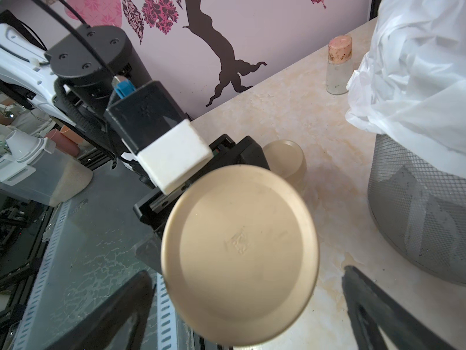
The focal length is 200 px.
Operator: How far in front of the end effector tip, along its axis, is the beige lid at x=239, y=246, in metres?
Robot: about 0.018 m
